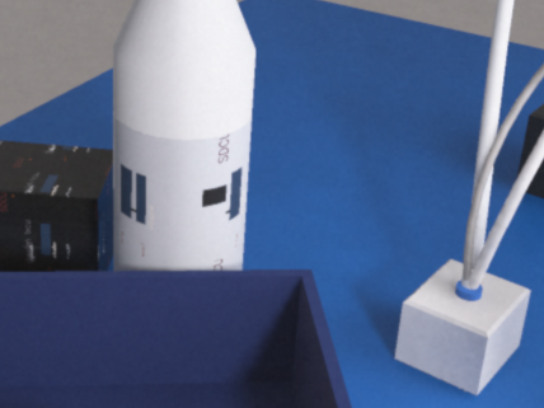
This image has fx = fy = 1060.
How far is it from the box at column 10, row 207 over to the bottle at column 183, row 81? (in centimeters)
Answer: 18 cm.
How far is it from point column 205, row 375 over to point column 514, row 168? (in centimeters)
Answer: 39 cm.
How far is it from point column 98, row 322 over to point column 200, row 243? (in centimeters)
Answer: 7 cm.
How far is it from point column 526, row 179 over to point column 61, row 192? (in centimeters)
Answer: 28 cm.
Find the depth of the box at column 10, row 207. (in centimeters)
Answer: 65 cm.
